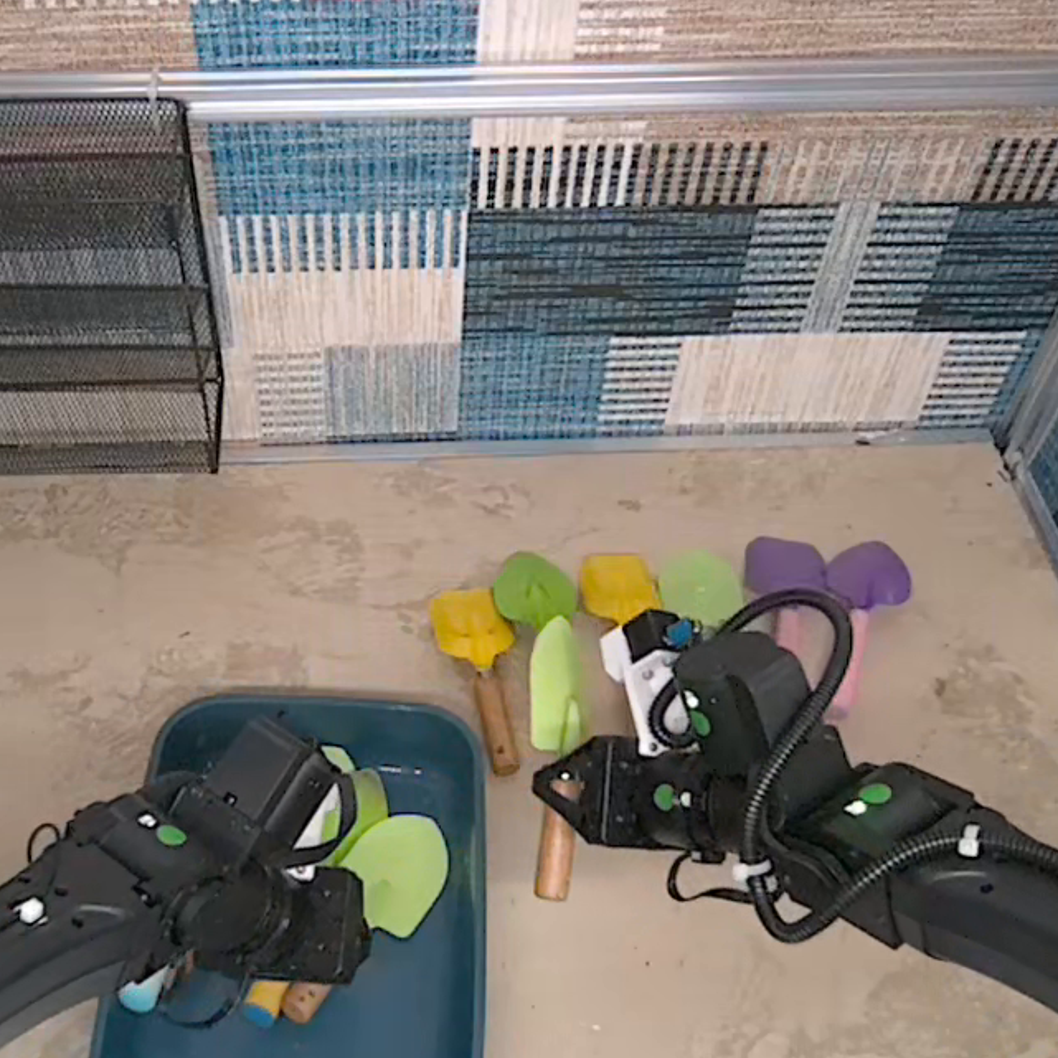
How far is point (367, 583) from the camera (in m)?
1.134
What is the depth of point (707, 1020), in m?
0.876
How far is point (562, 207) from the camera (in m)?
1.069
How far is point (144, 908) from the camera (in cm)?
58.2
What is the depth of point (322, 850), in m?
0.726
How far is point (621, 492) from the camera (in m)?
1.204
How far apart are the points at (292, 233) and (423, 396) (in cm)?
22.1
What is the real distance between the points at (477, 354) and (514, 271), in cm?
9.8
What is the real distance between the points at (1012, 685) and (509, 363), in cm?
52.6
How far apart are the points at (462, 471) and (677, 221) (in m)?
0.301
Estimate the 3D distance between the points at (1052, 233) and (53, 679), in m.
0.950
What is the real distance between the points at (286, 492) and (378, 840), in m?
0.385
